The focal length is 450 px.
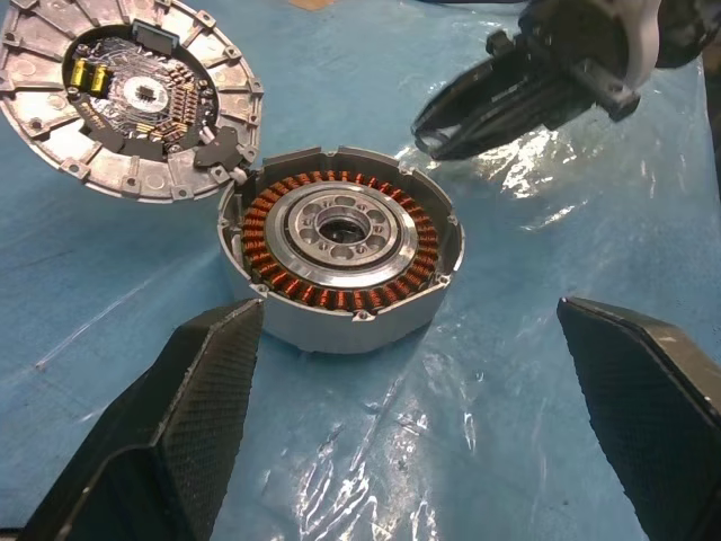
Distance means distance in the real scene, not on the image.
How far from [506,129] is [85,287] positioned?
0.20 meters

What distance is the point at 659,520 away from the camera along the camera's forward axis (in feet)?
0.23

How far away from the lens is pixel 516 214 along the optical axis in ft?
0.78

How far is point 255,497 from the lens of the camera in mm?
133

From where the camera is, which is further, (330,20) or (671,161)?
(330,20)

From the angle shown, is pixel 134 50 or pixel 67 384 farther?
pixel 134 50

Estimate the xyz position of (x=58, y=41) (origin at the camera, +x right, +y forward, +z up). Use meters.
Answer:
(-0.105, 0.151, 0.080)

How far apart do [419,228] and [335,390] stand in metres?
0.07

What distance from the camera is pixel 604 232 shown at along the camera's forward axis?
24.0cm

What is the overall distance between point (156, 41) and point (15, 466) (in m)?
0.16

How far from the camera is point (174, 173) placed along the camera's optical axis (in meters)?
0.16

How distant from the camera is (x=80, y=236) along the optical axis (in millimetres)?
185

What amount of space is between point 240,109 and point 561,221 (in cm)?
17.3

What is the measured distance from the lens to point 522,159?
278 mm

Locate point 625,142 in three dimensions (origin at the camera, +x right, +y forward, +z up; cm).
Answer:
(18.8, 31.5, 9.4)

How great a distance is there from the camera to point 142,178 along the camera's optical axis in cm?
15.6

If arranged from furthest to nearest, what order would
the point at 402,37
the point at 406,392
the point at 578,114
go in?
the point at 402,37
the point at 578,114
the point at 406,392

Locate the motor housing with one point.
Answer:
[341,244]
